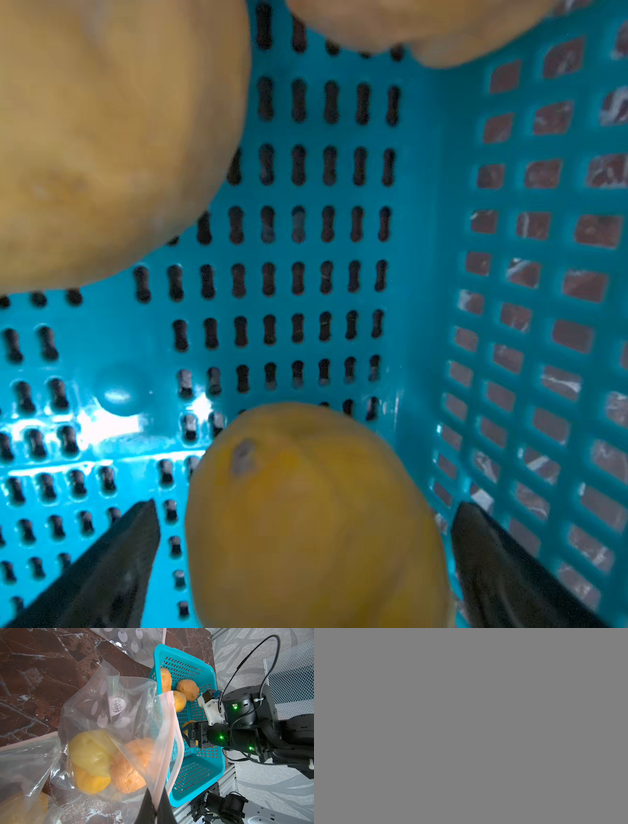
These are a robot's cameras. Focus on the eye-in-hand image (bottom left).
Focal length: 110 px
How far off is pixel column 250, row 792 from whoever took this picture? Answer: 60.8 cm
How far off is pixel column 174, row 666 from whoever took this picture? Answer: 32.4 cm
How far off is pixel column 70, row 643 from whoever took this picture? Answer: 24.0 cm
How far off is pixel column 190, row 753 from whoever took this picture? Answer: 44.0 cm
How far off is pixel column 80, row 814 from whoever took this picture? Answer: 22.9 cm
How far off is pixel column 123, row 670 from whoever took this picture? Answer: 30.7 cm
